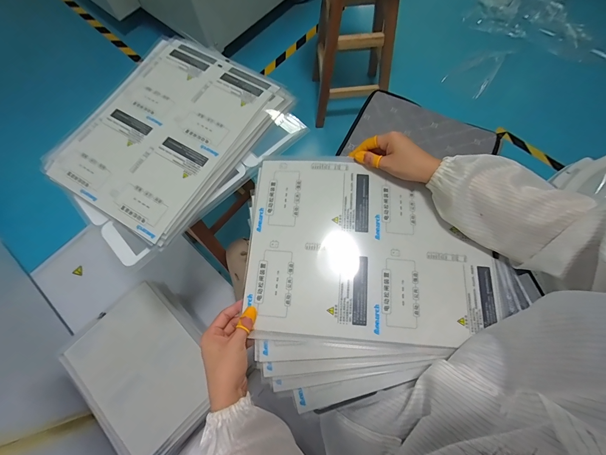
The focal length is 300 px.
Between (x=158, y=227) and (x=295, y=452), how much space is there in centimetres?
39.3

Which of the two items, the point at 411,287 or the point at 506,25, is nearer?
the point at 411,287

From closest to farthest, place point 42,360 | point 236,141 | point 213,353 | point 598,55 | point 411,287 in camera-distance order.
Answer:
point 213,353, point 411,287, point 236,141, point 42,360, point 598,55

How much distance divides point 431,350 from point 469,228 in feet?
0.605

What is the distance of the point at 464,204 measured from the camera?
1.413 feet

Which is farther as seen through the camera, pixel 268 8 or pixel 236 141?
pixel 268 8

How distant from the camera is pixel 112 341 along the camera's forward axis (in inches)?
32.98

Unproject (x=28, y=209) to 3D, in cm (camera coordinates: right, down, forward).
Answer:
(-133.1, -8.7, 143.1)

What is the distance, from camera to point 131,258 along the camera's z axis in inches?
20.23

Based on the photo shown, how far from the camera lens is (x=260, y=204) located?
1.579 feet

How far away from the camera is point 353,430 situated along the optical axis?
0.381m

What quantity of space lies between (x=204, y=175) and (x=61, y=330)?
0.965 meters

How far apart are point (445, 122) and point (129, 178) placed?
2.394 ft

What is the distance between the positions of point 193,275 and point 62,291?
0.530 metres

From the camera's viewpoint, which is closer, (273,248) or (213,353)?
(213,353)

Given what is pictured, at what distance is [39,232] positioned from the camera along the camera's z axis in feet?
4.619

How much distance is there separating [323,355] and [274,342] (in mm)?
71

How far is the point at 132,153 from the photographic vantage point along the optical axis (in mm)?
562

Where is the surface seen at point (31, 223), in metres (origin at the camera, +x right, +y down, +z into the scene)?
(-1.298, -0.017, 1.411)

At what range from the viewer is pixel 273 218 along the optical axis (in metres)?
0.469

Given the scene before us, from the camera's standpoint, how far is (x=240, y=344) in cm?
39.8

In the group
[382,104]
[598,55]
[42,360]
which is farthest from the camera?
[598,55]

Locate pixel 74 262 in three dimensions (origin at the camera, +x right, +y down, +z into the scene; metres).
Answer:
(-0.900, 0.137, 1.166)
